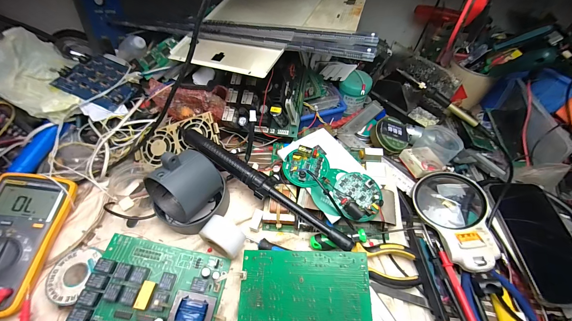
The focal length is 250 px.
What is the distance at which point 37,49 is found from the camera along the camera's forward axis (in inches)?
17.60

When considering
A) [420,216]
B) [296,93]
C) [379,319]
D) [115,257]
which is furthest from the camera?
[296,93]

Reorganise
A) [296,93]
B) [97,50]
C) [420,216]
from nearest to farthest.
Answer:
[420,216] → [296,93] → [97,50]

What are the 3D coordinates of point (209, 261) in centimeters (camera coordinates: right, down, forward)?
(-10.7, 14.1, 35.1)

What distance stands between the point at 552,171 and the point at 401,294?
0.303 metres

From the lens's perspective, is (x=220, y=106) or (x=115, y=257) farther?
(x=220, y=106)

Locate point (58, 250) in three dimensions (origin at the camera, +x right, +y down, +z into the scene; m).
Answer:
(-0.332, 0.131, 0.366)

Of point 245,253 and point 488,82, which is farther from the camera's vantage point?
point 488,82

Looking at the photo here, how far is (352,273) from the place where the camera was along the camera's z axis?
306 millimetres

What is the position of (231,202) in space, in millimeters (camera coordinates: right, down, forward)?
(-90, 69, 415)

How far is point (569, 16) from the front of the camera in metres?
0.530

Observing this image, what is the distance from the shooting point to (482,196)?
37.5 centimetres

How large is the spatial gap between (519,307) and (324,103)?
1.339 feet

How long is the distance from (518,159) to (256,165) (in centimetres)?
45.9

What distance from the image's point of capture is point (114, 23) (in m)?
0.507

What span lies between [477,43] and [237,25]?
446mm

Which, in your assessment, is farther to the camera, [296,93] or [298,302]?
[296,93]

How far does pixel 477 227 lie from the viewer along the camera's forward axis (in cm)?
34.9

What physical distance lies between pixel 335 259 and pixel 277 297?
85 mm

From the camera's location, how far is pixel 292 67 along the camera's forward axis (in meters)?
0.445

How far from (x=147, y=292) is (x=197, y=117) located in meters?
0.266

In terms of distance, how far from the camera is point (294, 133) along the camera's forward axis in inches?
17.44

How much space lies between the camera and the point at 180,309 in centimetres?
28.8
